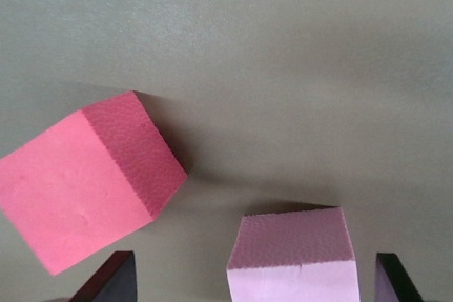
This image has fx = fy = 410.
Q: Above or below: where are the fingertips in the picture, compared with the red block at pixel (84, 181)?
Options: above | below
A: below
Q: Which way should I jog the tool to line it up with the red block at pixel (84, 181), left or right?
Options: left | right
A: left
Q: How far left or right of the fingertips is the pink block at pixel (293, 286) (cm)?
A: 1.6 centimetres right
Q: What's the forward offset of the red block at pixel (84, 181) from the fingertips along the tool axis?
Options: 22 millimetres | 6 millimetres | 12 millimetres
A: 22 millimetres
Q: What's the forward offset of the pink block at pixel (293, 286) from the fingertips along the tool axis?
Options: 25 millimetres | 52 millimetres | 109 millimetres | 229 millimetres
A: 25 millimetres
